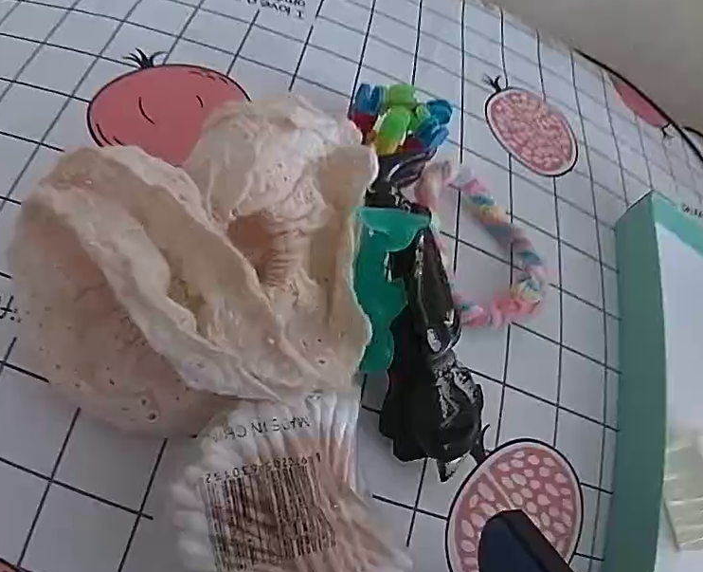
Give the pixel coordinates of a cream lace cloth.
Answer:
(194, 285)

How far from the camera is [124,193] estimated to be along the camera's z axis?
0.125 meters

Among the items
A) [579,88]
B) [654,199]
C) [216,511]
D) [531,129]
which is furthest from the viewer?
[579,88]

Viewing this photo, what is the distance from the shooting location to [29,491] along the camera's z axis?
0.481 ft

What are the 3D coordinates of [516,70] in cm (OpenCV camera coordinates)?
(11.0, -13.7, 34.6)

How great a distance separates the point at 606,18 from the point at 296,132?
1.344 ft

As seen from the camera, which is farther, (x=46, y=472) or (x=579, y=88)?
(x=579, y=88)

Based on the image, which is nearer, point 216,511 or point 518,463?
point 216,511

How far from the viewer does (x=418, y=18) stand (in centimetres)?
33.4

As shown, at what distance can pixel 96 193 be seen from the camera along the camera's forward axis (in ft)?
0.410

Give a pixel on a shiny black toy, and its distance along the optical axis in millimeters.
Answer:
(427, 379), 185 millimeters

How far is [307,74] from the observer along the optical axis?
0.271m

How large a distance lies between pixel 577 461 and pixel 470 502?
59 millimetres

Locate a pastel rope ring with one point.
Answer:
(495, 256)

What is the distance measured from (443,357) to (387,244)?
0.045 meters

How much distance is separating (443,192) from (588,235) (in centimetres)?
9.1

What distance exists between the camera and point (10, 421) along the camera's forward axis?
6.05 inches

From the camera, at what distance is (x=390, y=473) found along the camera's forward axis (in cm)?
19.3

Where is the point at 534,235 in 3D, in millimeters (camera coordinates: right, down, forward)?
(90, -26, 276)

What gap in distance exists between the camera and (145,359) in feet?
0.487
